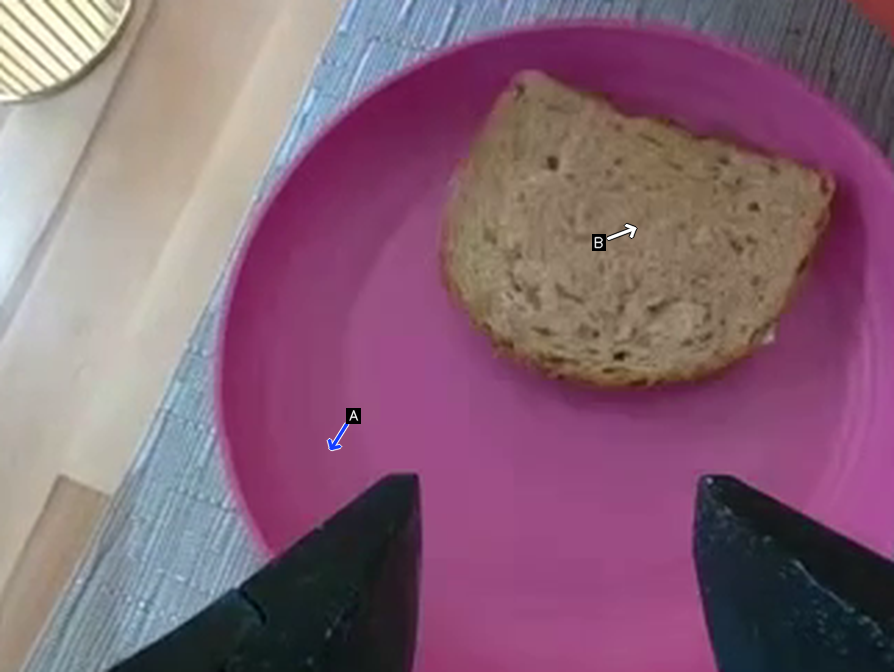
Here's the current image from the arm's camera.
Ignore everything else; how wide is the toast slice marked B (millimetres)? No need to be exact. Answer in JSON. {"answer_mm": 98}
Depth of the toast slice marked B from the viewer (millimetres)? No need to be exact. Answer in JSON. {"answer_mm": 247}
